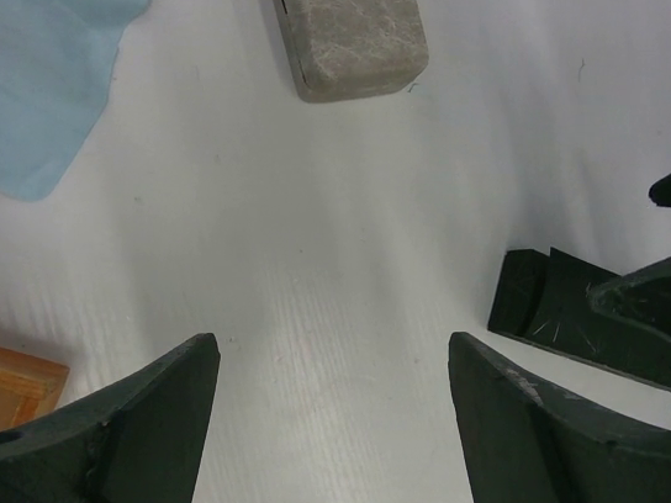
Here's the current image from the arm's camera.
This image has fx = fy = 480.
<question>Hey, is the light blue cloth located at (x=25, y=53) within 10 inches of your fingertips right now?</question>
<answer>yes</answer>
